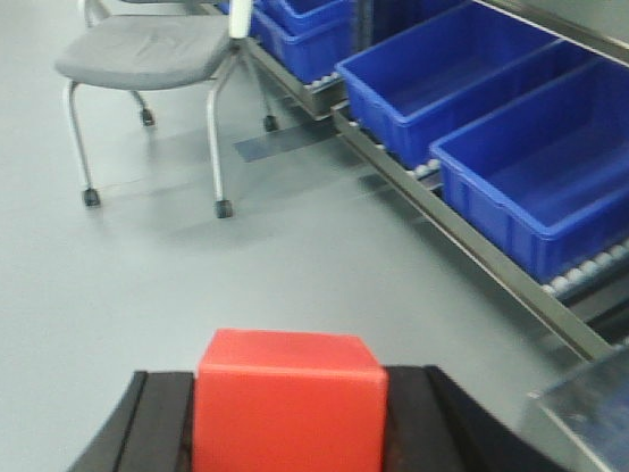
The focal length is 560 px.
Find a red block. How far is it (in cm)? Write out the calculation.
Location: (291, 404)
Endpoints: (193, 436), (380, 444)
Apparent size = √((380 - 193)² + (444 - 436)²) = 187 px
Actual size ≈ 3.4 cm
Depth = focal length × actual size / apparent size = 560 × 3.4 / 187 = 10.2 cm
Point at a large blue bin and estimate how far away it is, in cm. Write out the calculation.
Location: (546, 173)
Endpoints: (524, 96), (602, 248)
Apparent size = √((602 - 524)² + (248 - 96)²) = 171 px
Actual size ≈ 35.4 cm
Depth = focal length × actual size / apparent size = 560 × 35.4 / 171 = 115.9 cm
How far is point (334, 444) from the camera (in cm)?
10.3
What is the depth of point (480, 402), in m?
1.14
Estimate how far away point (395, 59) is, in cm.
148.4
